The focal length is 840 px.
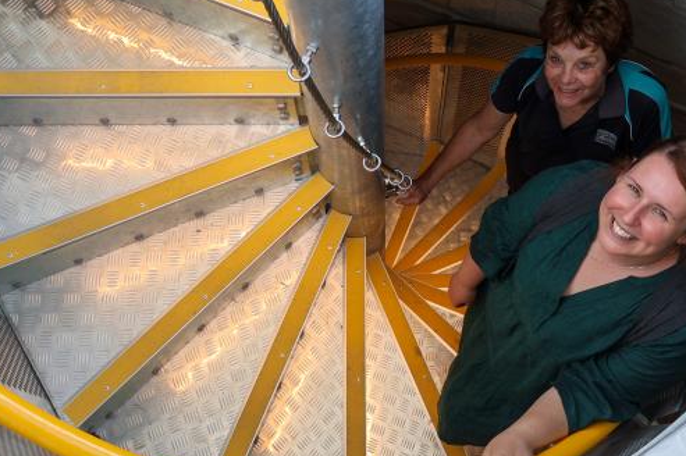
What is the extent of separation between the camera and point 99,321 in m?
3.26

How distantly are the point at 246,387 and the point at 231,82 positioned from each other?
123cm

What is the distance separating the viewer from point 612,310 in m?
2.41

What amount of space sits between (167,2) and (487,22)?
84.8 inches

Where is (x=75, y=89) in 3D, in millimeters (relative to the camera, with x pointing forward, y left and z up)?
(3068, 985, 511)

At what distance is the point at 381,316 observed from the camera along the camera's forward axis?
409 centimetres

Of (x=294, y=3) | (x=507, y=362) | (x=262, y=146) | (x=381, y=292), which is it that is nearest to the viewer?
(x=294, y=3)

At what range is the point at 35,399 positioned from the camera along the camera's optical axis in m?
3.02

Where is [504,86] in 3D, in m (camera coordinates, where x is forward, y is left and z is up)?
(3.24, -0.63, 0.55)

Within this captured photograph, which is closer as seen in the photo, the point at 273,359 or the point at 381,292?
the point at 273,359

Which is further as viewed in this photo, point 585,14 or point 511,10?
point 511,10

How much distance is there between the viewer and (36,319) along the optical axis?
324 cm

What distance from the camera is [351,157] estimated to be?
10.6 feet

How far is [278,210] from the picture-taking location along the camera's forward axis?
3.43 meters

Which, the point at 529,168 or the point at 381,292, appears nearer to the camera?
the point at 529,168

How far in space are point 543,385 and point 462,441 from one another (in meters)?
0.62

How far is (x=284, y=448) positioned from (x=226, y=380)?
39 centimetres

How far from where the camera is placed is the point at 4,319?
10.6 ft

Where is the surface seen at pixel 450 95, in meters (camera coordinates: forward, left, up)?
(5.21, -0.67, 0.83)

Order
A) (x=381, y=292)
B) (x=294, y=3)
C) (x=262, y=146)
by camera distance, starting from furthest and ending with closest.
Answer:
(x=381, y=292) → (x=262, y=146) → (x=294, y=3)

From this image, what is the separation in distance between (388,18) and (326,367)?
2345 millimetres

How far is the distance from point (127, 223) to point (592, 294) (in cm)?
169

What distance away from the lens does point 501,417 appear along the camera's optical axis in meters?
2.93
